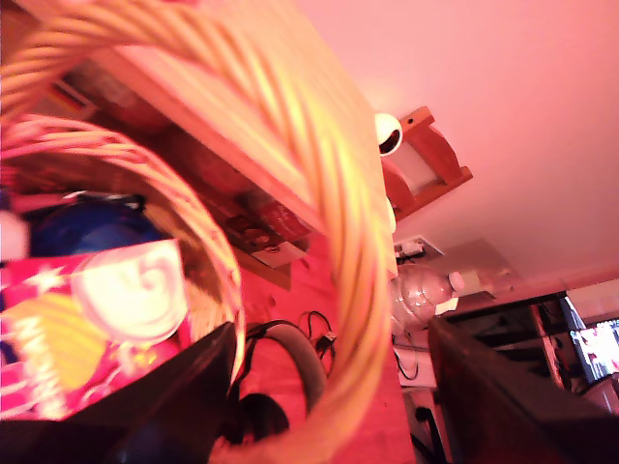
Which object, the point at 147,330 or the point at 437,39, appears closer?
the point at 147,330

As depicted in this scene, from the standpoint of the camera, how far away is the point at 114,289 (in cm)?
21.1

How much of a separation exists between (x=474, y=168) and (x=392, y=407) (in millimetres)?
717

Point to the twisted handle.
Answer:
(329, 222)

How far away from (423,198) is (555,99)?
0.395 m

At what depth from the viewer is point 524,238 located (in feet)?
5.429

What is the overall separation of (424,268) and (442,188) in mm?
274

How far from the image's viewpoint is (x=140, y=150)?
233 millimetres

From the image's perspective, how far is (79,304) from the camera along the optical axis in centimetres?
19.7

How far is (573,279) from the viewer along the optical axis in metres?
2.246

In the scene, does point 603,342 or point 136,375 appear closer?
point 136,375

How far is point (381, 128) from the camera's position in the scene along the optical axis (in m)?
0.839

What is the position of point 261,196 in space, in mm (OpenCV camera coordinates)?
(-59, -44, 438)

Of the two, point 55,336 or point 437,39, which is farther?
point 437,39

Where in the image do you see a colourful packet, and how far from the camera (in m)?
[88,320], 0.198 m

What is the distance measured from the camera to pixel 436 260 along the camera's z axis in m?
1.770

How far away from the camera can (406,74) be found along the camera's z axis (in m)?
0.810

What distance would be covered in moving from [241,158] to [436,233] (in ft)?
4.261

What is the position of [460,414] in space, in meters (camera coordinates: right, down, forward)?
(0.034, 0.043, 0.108)
